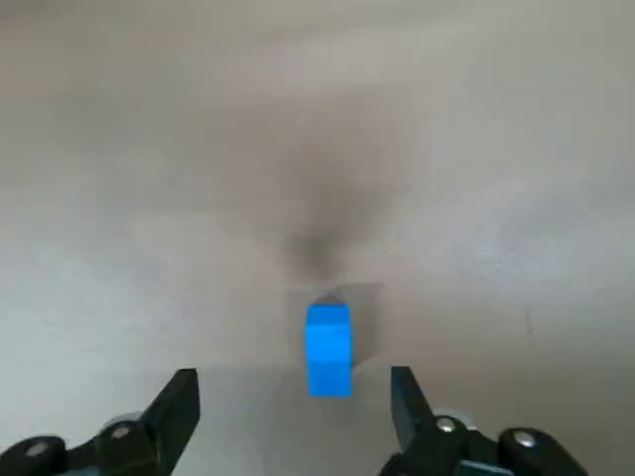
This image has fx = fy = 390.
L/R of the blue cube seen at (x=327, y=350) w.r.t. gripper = right
